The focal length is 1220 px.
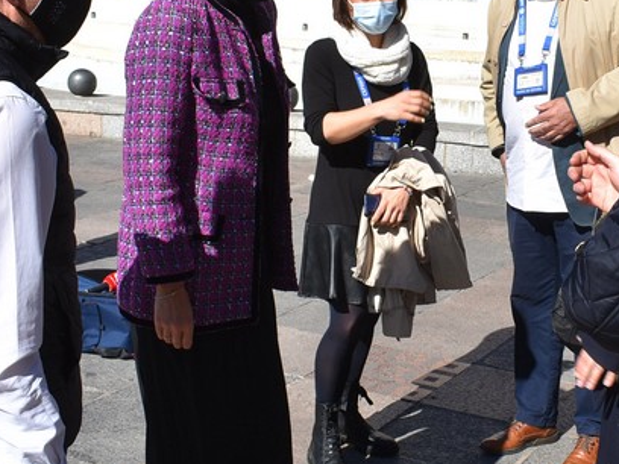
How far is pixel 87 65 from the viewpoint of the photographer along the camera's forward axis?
17082mm

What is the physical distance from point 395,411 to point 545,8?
1707 millimetres

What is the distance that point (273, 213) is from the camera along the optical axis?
3217 millimetres

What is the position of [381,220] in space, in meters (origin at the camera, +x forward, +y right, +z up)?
(3.88, 0.23, 0.04)

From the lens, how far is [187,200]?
2.99 metres

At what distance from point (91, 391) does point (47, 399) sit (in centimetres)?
294

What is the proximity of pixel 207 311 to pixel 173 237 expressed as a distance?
0.24 metres

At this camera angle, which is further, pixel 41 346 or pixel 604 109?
pixel 604 109

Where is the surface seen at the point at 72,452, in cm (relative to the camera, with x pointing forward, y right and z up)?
(447, -82, -77)

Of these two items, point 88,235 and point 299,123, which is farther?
point 299,123

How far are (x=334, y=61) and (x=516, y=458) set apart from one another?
1.56m

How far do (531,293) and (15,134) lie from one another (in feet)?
8.38

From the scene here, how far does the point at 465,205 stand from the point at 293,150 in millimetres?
2119

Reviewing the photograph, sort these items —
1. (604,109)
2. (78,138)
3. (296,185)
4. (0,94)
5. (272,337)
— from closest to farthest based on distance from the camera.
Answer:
(0,94), (272,337), (604,109), (296,185), (78,138)

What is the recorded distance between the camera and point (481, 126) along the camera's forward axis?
11175mm

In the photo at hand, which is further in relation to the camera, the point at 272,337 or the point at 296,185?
the point at 296,185

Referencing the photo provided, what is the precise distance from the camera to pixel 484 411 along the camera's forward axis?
4.82 meters

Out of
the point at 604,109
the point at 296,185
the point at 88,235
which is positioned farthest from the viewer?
the point at 296,185

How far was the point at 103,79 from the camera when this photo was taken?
53.3 feet

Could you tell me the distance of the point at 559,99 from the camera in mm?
3919

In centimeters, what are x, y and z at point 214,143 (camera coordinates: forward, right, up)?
(302, -23, 22)

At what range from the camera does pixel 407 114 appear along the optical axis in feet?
12.4

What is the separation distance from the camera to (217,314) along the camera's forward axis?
3.07m
